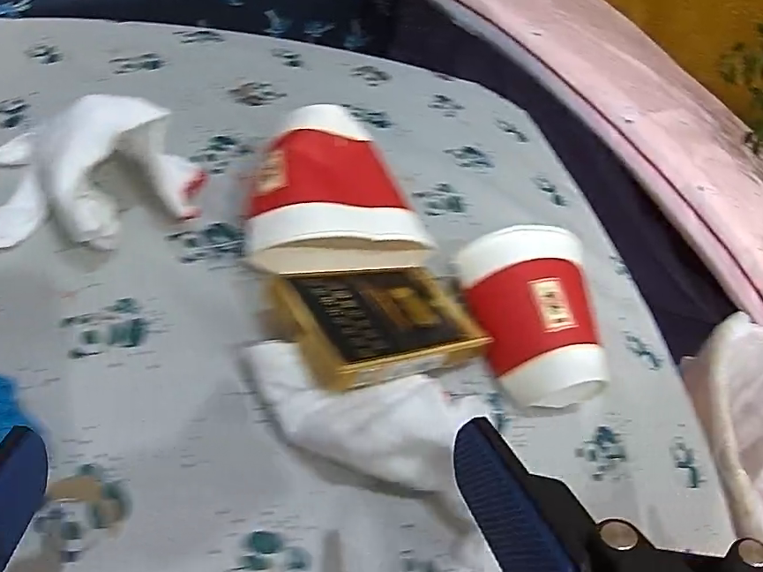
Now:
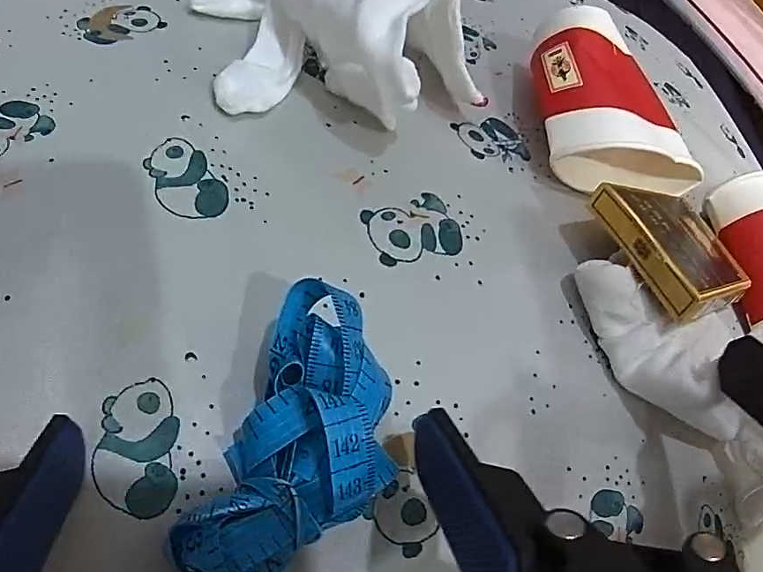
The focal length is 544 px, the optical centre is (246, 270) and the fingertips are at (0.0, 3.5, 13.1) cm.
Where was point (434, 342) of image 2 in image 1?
[103, 413]
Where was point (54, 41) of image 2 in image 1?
out of view
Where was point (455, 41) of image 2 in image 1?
[159, 171]
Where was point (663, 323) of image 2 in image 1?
[321, 389]
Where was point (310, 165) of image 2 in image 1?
[37, 285]
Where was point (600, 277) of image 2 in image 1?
[262, 355]
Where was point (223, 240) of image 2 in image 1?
out of view
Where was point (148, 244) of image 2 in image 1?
out of view
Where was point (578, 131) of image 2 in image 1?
[275, 227]
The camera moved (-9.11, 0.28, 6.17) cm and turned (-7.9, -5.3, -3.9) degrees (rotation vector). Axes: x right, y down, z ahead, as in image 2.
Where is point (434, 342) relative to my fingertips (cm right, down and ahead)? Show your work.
Same point in image 1: (103, 413)
Lens distortion: small
Corrected for the turn = (103, 413) rotated by (7.9, 5.3, 3.9) degrees = (152, 325)
Parallax in x = 152 - 434 = -282 px
Pixels from centre = 152 - 246 = -94 px
Depth = (focal length × move right - pixels from centre × move ahead) / parallax = (544 × (-9.11) - (-94) × 6.17) / (-282) = (-4955.84 - (-579.98)) / (-282) = -4375.86 / (-282) = 15.5 cm
Right of the camera ≈ 5.6 cm
Down from the camera ≈ 2.2 cm
Offset = (right, down, depth) - fingertips = (5.6, 2.2, 15.5) - (0.0, 3.5, 13.1) = (5.6, -1.3, 2.4) cm
If I closed now, would that point be between the fingertips? no
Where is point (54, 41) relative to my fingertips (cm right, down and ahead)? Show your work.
Same point in image 1: out of view, so can't triangulate
Estimated depth ≈ 19.2 cm
Right of the camera ≈ -7.6 cm
Down from the camera ≈ -9.1 cm
Offset = (right, down, depth) - fingertips = (-7.6, -9.1, 19.2) - (0.0, 3.5, 13.1) = (-7.6, -12.6, 6.1) cm
If I closed now, would that point be between the fingertips? no
